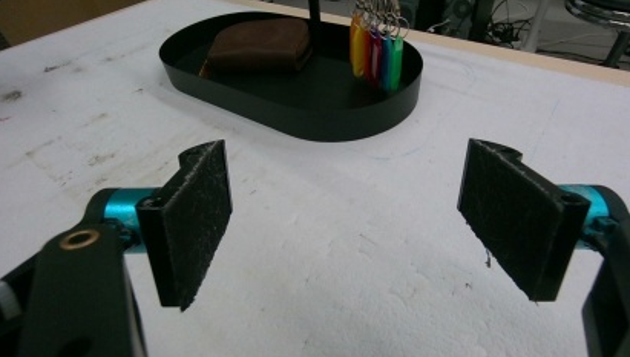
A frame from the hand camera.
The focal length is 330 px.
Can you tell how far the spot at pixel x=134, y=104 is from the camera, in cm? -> roughly 34.4 cm
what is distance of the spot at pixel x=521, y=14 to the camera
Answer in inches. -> roughly 80.9 in
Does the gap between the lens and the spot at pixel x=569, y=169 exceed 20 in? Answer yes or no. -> no
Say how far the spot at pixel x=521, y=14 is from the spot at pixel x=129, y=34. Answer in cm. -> roughly 235.7 cm
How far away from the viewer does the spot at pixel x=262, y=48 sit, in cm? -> roughly 34.7 cm
